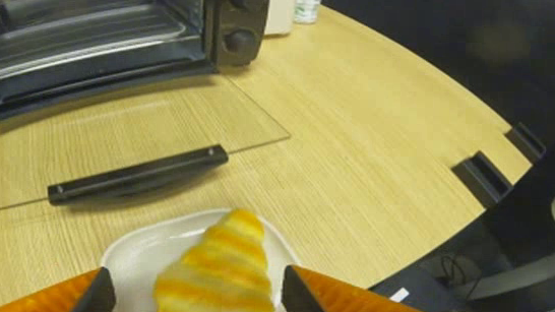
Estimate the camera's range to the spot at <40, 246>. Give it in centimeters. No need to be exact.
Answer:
23
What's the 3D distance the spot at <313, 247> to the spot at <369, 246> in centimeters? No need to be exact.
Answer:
6
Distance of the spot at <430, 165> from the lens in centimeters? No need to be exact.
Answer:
40
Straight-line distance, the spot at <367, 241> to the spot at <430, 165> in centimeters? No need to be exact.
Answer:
17
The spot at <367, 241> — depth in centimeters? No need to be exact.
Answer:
30
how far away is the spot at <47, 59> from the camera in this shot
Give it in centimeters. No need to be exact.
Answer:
30
